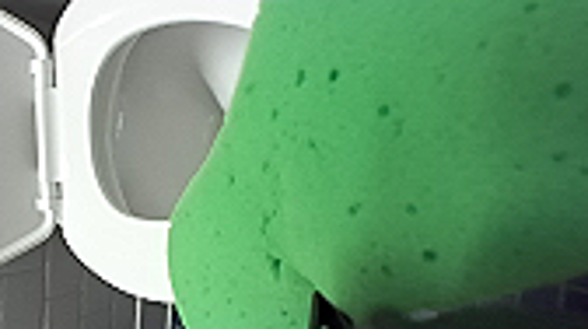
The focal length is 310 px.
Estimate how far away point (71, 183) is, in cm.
40.2
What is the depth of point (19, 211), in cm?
39.5
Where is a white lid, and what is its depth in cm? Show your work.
Position in the image: (26, 222)
Endpoints: (27, 250), (28, 29)
Size in pixels = √((28 − 27)² + (250 − 29)²) = 221 px
True size ≈ 28.8 cm
Distance = focal length × true size ÷ size in pixels = 310 × 28.8 ÷ 221 = 40.4 cm
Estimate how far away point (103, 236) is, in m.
0.388
